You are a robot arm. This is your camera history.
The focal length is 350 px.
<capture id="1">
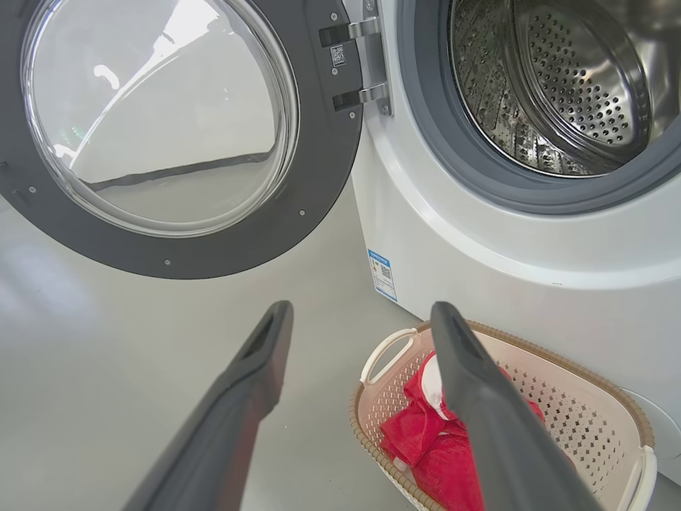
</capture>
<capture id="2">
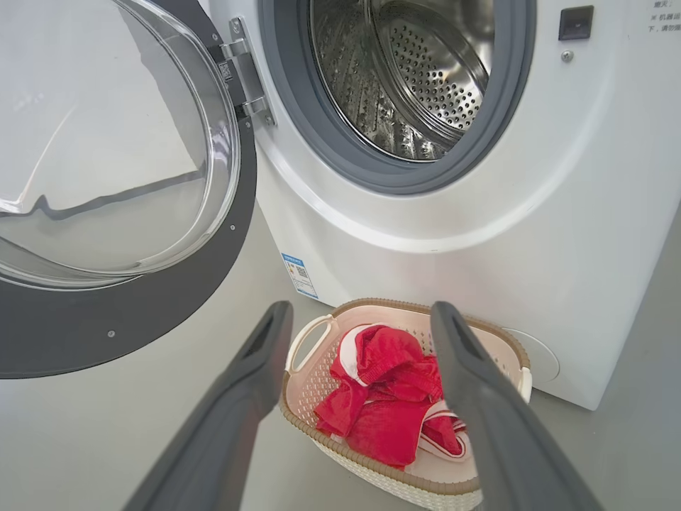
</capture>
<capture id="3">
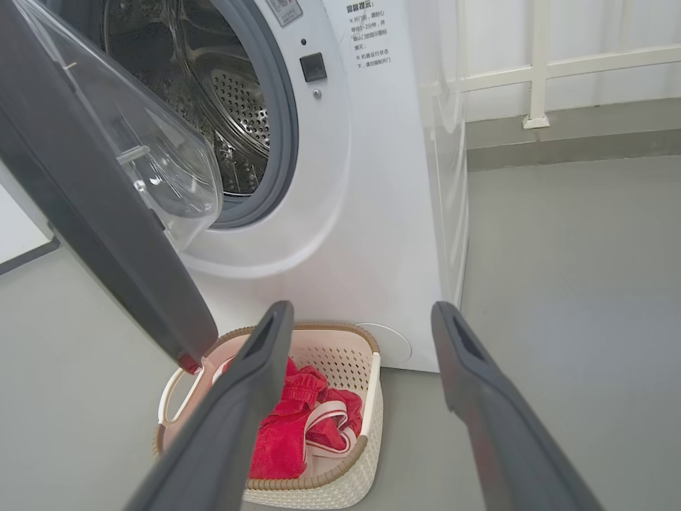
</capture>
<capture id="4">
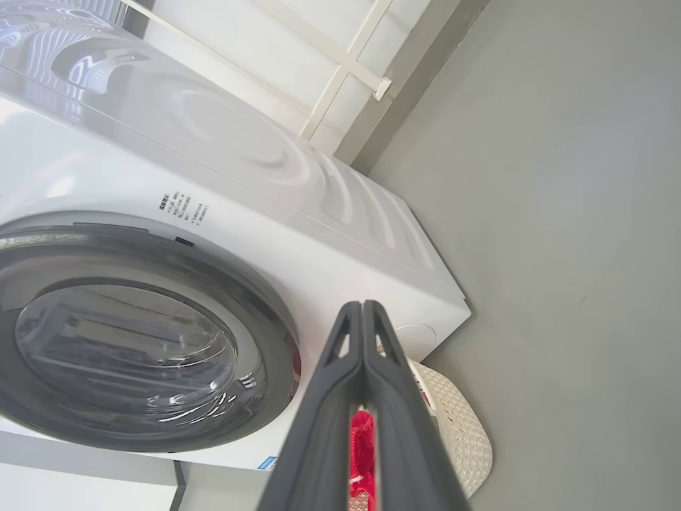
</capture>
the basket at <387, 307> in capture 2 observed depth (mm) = 503
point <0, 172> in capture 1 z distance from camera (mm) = 371
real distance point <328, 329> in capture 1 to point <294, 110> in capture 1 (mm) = 426
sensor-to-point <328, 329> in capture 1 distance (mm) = 691
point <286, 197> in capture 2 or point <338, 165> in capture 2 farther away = point <286, 197> in capture 2
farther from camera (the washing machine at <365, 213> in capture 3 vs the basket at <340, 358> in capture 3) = basket
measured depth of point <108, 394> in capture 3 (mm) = 693
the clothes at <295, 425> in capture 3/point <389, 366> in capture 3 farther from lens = point <389, 366> in capture 3
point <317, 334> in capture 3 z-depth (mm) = 500
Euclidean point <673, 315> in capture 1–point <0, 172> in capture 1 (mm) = 670
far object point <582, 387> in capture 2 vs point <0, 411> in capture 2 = point <0, 411> in capture 2
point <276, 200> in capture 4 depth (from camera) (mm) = 429
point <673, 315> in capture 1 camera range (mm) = 272
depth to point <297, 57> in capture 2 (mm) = 446
